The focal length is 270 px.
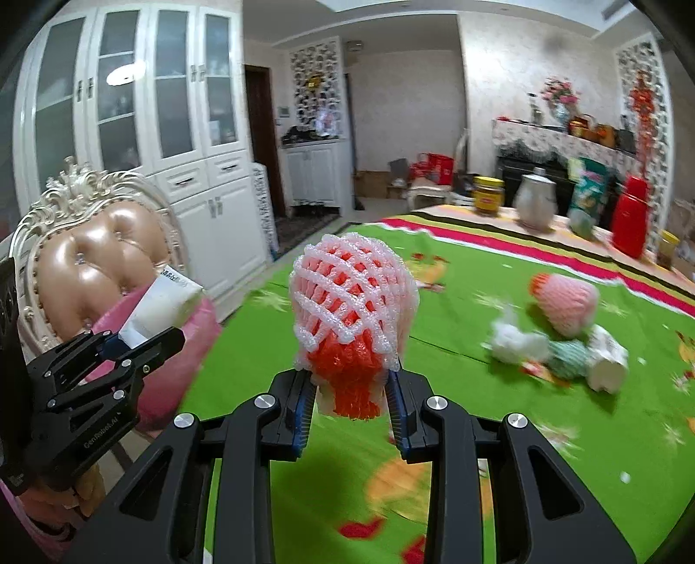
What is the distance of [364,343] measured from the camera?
0.300 ft

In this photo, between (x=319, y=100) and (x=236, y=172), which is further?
(x=319, y=100)

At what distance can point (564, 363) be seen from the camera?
205 mm

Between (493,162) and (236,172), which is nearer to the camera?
(236,172)

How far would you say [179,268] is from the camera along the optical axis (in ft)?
2.100

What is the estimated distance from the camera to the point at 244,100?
1502 mm

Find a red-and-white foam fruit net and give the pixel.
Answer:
[352, 300]

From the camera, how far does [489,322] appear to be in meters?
0.313

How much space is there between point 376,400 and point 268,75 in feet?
12.089

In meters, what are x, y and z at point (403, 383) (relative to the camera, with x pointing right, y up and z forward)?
(0.018, -0.033, 0.087)

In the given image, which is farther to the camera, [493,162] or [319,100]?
[319,100]

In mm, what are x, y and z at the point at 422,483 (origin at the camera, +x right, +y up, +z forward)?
(56, -150, 159)

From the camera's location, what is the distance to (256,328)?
1.103 ft

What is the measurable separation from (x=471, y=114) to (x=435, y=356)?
2.688 meters

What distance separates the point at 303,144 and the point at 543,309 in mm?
3312

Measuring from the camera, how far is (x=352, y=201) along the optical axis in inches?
135.38

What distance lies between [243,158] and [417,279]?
1794 millimetres

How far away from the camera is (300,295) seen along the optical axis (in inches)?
4.25
